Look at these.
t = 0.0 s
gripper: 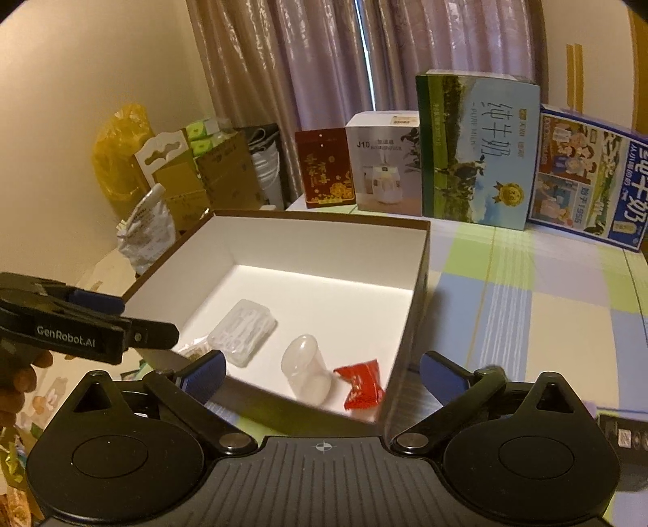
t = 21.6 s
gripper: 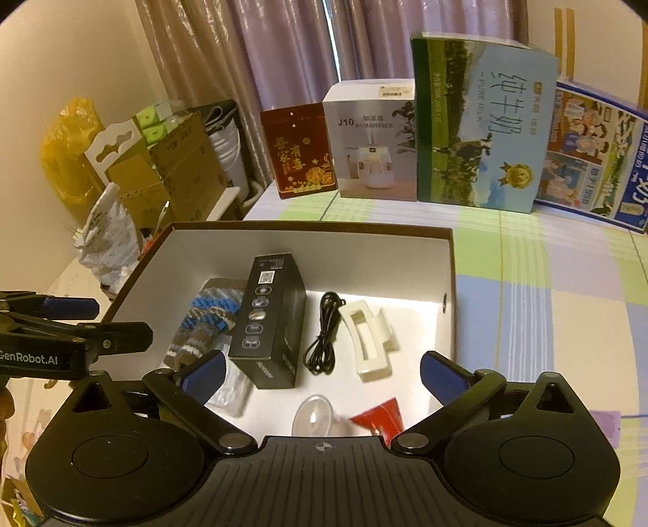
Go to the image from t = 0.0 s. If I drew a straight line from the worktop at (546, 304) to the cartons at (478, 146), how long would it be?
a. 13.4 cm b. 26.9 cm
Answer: b
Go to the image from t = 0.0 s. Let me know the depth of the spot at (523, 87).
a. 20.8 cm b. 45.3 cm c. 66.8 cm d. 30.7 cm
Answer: d
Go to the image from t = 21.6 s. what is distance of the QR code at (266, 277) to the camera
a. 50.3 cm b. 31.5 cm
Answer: b
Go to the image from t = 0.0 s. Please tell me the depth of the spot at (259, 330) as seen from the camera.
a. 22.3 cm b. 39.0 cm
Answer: b
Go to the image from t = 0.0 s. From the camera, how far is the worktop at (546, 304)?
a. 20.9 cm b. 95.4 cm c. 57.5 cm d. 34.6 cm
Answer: d
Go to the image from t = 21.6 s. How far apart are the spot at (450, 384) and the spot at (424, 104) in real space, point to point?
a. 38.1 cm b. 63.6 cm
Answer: a
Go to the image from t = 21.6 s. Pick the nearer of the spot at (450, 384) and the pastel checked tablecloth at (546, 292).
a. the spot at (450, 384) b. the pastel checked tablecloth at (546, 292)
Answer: a
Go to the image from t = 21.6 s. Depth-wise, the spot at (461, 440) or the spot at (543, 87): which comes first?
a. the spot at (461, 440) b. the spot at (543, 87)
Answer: a
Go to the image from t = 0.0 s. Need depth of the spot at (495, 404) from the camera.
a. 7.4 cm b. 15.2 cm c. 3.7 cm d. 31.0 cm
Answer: a
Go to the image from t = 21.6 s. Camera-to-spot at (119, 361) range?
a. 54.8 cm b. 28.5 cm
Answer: b
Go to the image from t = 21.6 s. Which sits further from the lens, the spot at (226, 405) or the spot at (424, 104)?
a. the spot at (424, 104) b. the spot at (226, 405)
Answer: a
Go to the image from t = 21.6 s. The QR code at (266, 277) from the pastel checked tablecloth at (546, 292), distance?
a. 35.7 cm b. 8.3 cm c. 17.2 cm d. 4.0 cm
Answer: a
